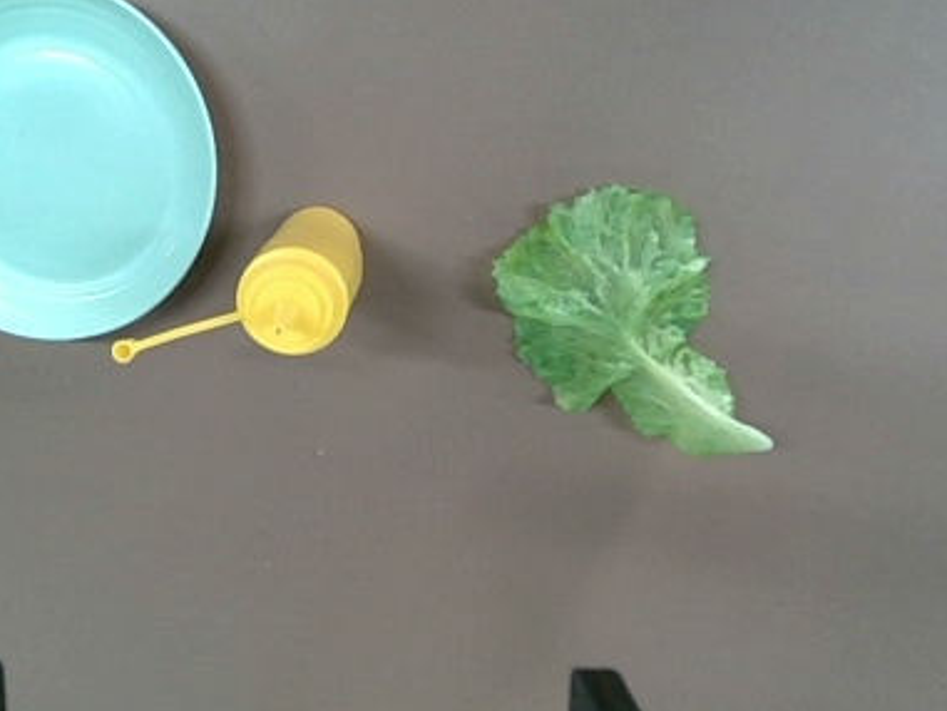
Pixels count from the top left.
Would a sideways shift to the camera's right take the gripper toward or away from the green lettuce leaf? Toward
Exchanging the yellow squeeze bottle at (299, 284) with the green lettuce leaf, does the yellow squeeze bottle at (299, 284) travel toward the image's right or left side? Right
Does moving the mint green plate at (41, 137) to the image centre require decreasing its x-coordinate? No
If something struck the mint green plate at (41, 137) on its left as seen in the photo, would the mint green plate at (41, 137) move toward the edge or the middle of the frame? The middle
